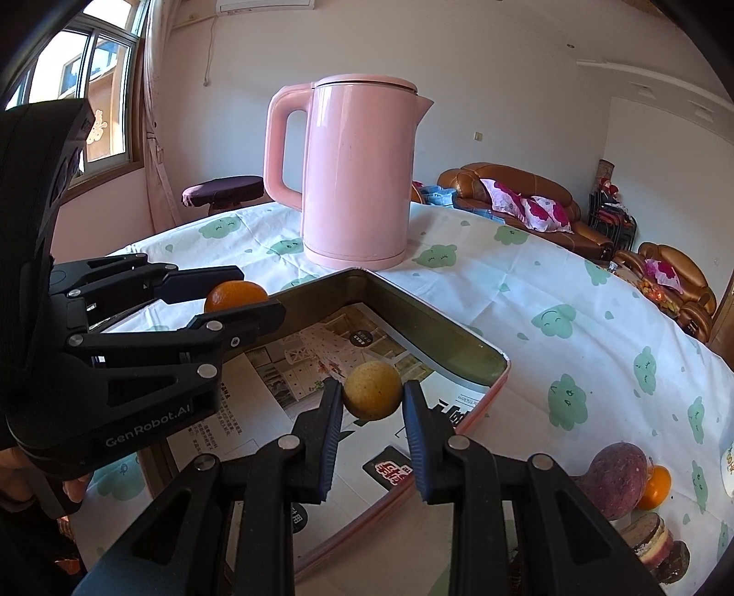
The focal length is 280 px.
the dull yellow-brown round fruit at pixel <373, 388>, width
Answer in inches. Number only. 0.9
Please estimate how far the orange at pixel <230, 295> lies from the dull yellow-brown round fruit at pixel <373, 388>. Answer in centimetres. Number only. 8.9
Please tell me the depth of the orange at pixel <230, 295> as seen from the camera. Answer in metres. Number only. 0.137
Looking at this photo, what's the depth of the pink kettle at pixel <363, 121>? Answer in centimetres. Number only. 24.0
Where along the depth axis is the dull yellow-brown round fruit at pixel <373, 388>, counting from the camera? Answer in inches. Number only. 4.3
